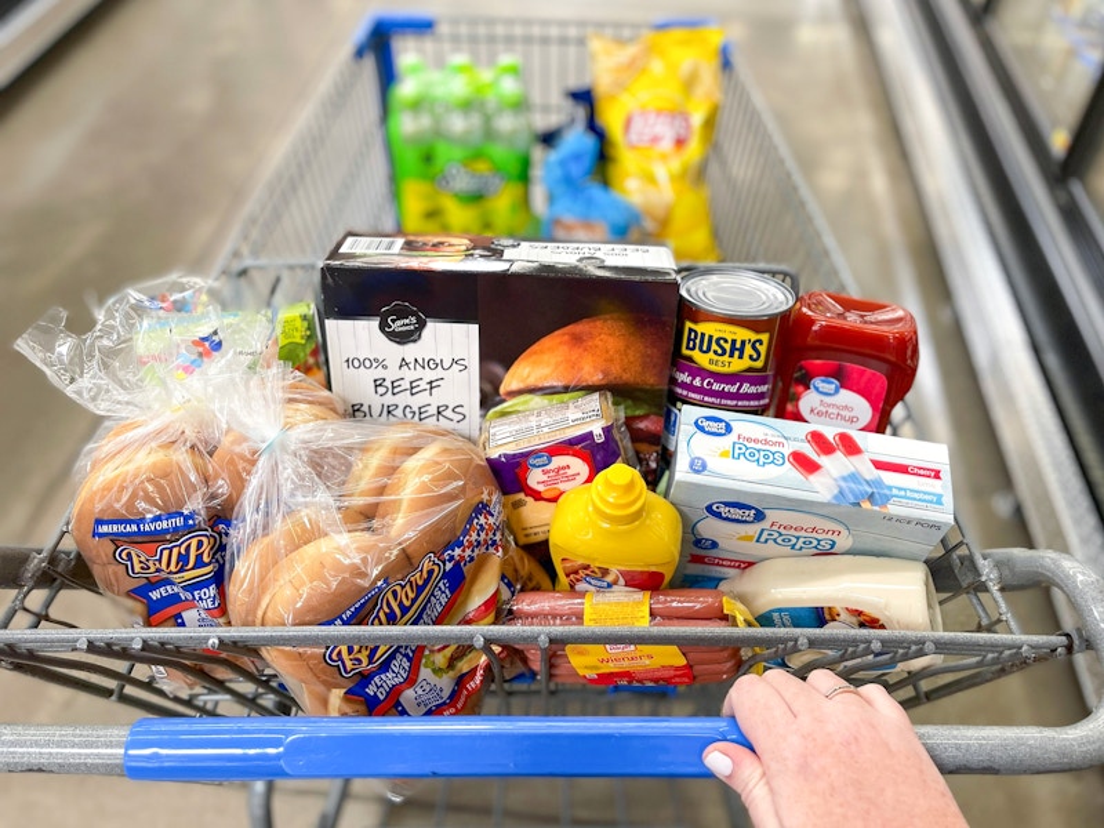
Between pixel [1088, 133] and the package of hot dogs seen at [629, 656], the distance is 1205 millimetres.
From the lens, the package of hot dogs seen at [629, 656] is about 655 millimetres away.
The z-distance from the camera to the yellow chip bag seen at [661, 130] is 1241 millimetres.
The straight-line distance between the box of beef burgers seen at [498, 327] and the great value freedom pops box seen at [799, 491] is 222 millimetres.
